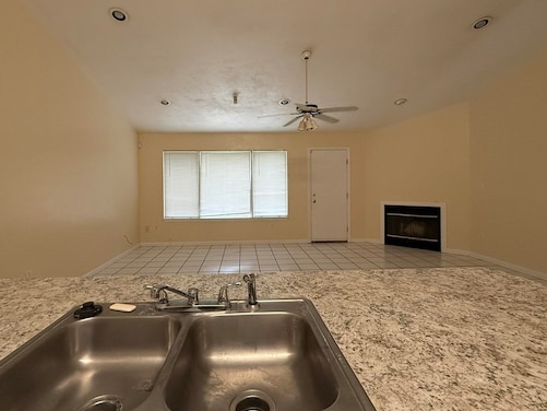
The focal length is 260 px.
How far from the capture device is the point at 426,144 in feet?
16.8

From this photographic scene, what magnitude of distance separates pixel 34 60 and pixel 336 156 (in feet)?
17.1

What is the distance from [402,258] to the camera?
481 cm

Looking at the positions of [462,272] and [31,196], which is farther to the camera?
[31,196]

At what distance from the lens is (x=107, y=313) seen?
34.9 inches

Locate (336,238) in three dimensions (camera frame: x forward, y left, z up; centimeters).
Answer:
(605, -136, -70)

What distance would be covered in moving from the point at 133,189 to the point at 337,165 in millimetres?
4408

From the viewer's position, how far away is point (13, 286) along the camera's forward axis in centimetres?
106

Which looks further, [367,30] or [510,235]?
[510,235]

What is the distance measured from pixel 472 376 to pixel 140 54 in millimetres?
3753

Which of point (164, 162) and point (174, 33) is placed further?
point (164, 162)

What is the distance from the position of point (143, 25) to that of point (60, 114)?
1.38 meters

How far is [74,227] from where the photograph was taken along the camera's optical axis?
10.1ft

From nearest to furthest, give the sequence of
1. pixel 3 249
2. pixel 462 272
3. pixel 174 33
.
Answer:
pixel 462 272 → pixel 3 249 → pixel 174 33

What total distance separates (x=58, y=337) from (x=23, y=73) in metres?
2.80

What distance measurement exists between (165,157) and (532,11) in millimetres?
5831

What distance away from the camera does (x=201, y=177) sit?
5661mm

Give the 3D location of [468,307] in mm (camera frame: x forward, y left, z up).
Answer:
(953, -636, -330)

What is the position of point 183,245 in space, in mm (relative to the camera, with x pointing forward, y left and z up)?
(5612, 1972, -831)

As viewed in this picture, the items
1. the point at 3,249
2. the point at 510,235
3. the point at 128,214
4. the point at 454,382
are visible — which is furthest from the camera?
the point at 128,214

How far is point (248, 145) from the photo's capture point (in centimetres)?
570

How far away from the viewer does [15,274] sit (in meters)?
2.24

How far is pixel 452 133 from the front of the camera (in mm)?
4818
